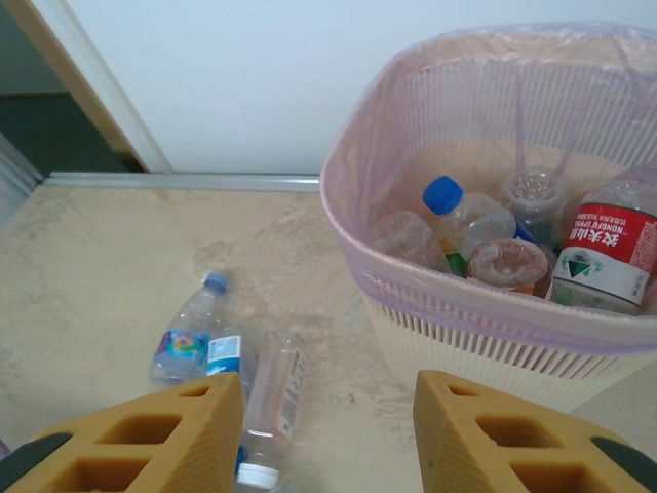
Do I correct left or right to get aligned with the bin at (482, 318)?
=> right
Robot, how far forward along the gripper's axis is the bin at (482, 318) from your fingertips (cm)?
=> 11.5 cm
Where is the red-labelled bottle at (605, 257) left-right relative to the gripper fingers, and how far (cm)?
=> 20.7 cm right
The red-labelled bottle at (605, 257) — how far ahead of the fingertips along the approach axis (cm)?
=> 19.9 cm
